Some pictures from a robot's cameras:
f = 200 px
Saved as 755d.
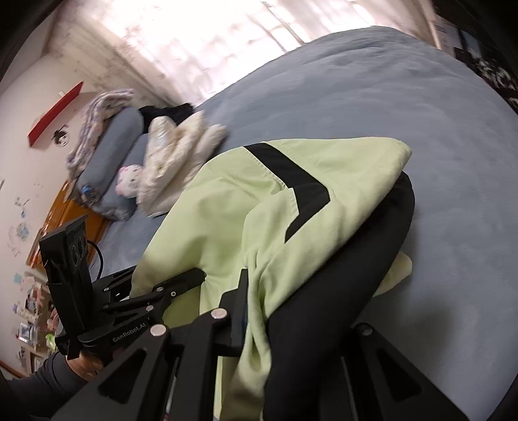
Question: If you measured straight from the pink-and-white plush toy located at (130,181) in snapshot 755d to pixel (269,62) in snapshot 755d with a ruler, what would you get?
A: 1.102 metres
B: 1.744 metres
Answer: A

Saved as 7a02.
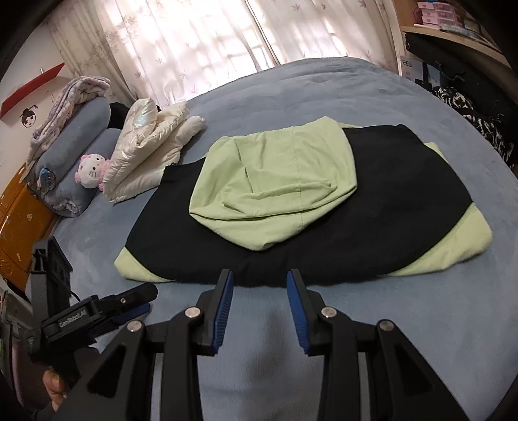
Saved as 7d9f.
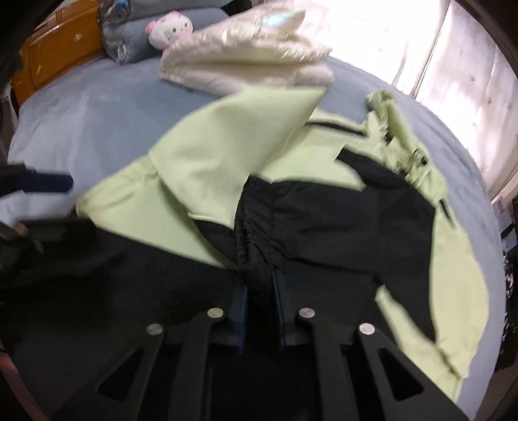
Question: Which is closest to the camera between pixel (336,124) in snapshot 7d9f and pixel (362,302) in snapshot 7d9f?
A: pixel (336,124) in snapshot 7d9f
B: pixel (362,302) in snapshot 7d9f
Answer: B

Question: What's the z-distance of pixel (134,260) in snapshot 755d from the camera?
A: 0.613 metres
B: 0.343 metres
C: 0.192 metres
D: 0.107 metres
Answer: A

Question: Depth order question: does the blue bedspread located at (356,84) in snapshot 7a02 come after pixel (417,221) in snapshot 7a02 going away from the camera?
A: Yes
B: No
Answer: A

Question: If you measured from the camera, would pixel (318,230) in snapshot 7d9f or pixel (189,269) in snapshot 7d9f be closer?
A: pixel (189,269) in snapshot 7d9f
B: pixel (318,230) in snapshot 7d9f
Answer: A

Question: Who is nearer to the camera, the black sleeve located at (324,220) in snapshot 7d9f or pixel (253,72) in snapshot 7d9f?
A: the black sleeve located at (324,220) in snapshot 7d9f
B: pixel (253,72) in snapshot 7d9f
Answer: A

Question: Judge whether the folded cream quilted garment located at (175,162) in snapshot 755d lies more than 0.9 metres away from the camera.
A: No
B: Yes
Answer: A

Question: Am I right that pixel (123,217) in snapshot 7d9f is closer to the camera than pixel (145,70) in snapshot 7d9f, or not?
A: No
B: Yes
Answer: B

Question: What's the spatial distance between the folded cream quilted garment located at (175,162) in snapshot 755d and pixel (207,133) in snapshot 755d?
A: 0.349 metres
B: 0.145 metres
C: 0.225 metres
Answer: B

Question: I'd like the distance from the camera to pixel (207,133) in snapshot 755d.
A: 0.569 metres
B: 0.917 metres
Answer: A

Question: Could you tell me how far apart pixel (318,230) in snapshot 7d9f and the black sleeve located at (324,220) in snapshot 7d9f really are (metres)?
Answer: 0.011 metres.

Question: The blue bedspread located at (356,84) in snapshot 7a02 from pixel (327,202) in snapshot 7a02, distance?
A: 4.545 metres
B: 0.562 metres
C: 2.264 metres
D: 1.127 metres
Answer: B

